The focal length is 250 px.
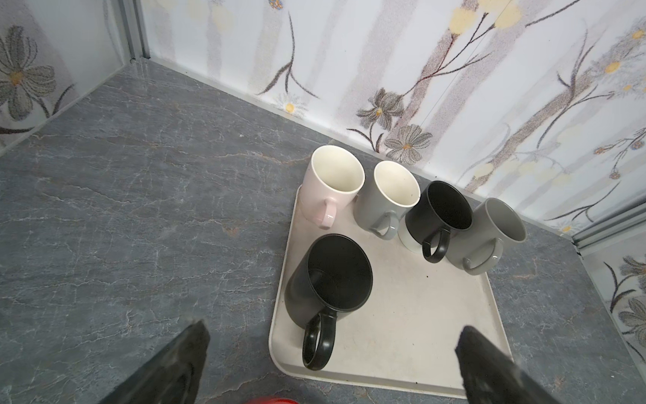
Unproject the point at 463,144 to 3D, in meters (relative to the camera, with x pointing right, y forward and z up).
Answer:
(0.319, 0.560, 0.122)

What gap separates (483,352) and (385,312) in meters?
0.310

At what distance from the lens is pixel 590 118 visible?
479mm

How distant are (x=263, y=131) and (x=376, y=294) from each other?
335 millimetres

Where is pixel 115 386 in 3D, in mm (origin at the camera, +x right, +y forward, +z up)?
(-190, 241, -158)

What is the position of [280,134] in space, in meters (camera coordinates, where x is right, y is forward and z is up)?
(-0.082, 0.490, 0.123)

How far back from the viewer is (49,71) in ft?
1.208

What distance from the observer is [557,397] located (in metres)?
0.391

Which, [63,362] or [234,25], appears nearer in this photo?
[63,362]

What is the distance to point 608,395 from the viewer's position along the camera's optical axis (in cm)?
42.9

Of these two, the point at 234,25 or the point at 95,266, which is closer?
the point at 95,266

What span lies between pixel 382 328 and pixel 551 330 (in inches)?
14.27

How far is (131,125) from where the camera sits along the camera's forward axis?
0.389 meters

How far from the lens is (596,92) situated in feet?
1.460

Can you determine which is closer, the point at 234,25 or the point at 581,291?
the point at 234,25

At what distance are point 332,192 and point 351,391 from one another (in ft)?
0.725

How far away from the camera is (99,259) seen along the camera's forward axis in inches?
11.26

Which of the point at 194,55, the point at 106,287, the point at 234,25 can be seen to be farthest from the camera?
the point at 194,55

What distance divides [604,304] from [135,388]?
33.80 inches

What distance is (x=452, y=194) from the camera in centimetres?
41.3

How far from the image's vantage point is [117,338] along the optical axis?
0.258 meters

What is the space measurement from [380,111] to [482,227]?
0.290m

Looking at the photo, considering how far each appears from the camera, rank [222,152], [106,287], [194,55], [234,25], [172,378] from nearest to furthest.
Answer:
[172,378], [106,287], [222,152], [234,25], [194,55]
